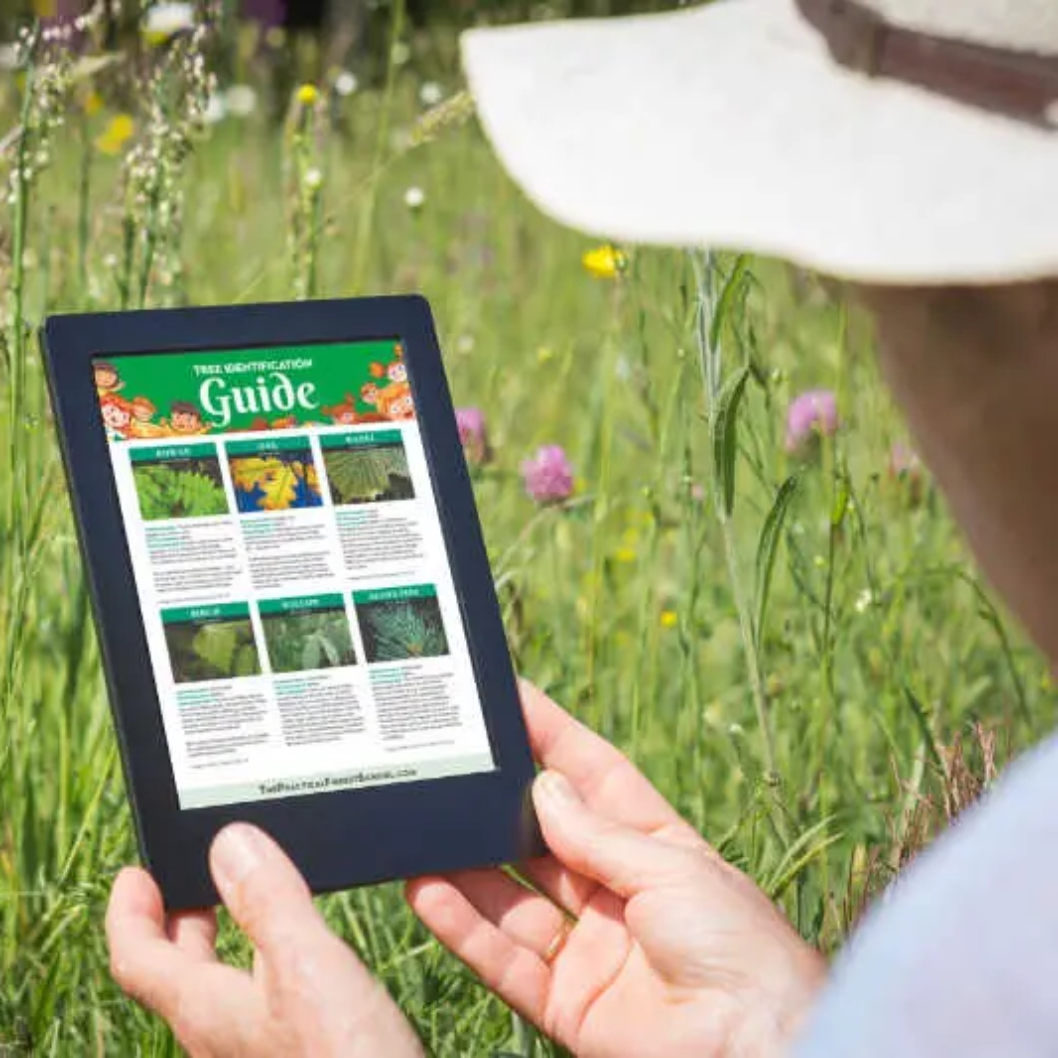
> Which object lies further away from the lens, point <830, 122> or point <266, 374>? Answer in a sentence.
Out of point <830, 122> and point <266, 374>, the one further from the camera is point <266, 374>.
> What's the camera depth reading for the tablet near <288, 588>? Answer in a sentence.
The camera sees the tablet near <288, 588> at a depth of 73.2 centimetres.
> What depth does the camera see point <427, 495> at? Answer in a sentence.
In this image, the depth of point <427, 495> is roughly 75.4 centimetres.
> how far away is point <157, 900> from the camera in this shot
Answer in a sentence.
Looking through the camera, point <157, 900> is about 67.9 centimetres away.
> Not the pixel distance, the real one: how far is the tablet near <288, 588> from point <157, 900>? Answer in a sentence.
The direct distance between the tablet near <288, 588> and point <157, 900> works out to 9.9 centimetres.
